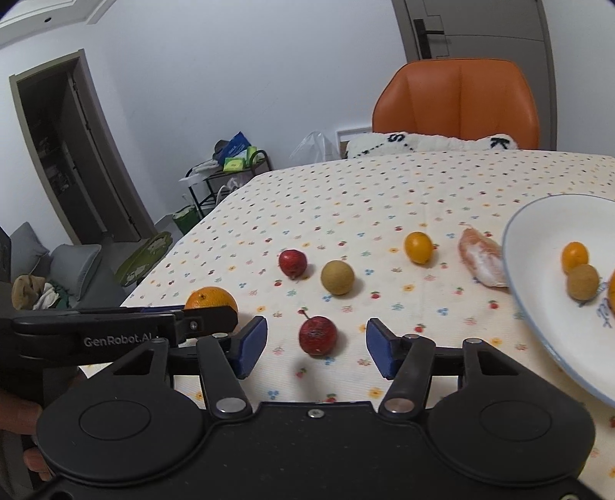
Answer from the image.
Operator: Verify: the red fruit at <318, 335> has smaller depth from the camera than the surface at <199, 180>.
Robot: Yes
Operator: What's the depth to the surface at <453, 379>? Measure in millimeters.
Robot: Around 132 mm
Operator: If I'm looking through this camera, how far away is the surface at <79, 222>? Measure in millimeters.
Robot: Around 2712 mm
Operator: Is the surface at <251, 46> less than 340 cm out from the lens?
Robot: Yes
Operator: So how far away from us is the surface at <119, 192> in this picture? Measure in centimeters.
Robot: Around 225 cm
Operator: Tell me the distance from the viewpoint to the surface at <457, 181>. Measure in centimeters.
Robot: Around 32 cm
